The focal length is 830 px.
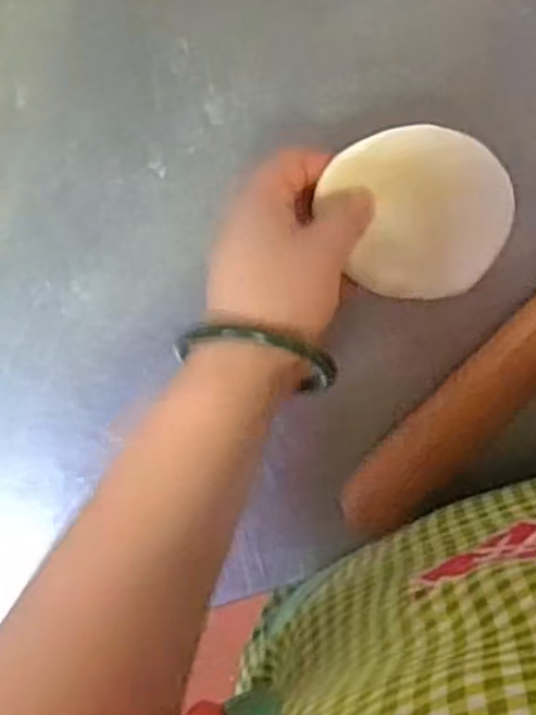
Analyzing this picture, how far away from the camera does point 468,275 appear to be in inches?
15.85

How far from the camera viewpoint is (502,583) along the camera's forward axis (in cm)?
26.0

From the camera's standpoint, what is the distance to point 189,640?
0.331m

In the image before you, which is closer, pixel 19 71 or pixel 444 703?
pixel 444 703

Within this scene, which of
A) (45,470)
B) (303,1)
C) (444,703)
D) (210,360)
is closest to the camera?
(444,703)

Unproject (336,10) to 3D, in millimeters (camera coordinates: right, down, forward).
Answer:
(35, -178, 413)

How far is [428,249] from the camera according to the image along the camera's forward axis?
0.396 metres

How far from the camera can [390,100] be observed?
415mm

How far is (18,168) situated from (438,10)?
9.22 inches

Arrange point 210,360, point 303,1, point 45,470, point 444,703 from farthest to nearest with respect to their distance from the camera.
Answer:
point 45,470
point 303,1
point 210,360
point 444,703

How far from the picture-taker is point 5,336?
46.6cm

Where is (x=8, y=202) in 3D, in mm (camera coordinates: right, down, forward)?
(-137, -84, 455)

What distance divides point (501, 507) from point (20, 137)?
30.7 cm

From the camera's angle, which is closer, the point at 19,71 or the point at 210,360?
the point at 210,360

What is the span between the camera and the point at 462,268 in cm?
40.1

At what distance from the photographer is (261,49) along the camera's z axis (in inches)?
16.56

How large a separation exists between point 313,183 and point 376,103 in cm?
6.7

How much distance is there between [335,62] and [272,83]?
0.034 m

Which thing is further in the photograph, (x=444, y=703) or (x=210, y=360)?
(x=210, y=360)

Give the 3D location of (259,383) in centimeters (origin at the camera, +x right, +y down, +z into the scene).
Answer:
(-0.2, 0.9, 32.8)

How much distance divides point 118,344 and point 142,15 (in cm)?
17.1

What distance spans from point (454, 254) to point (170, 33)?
0.186 meters

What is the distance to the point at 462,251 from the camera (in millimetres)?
399
